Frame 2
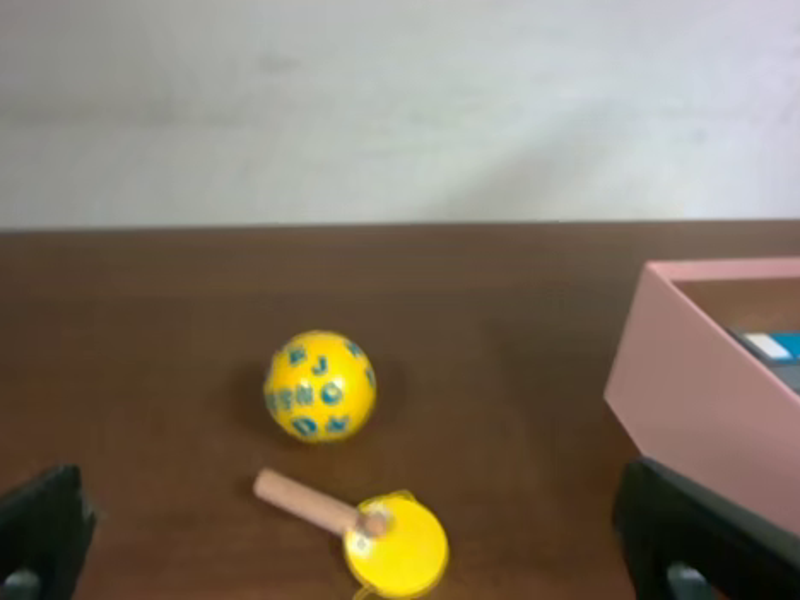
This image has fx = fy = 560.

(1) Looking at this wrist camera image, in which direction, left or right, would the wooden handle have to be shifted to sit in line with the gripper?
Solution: right
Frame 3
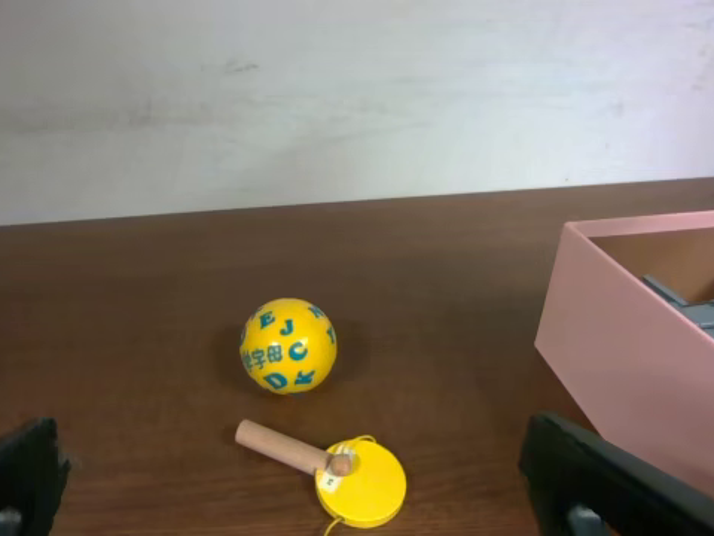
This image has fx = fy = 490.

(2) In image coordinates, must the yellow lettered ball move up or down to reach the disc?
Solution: down
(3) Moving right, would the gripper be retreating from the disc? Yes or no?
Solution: no
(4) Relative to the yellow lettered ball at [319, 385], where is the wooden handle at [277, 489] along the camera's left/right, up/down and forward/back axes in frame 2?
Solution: 20 mm left, 52 mm down, 15 mm back
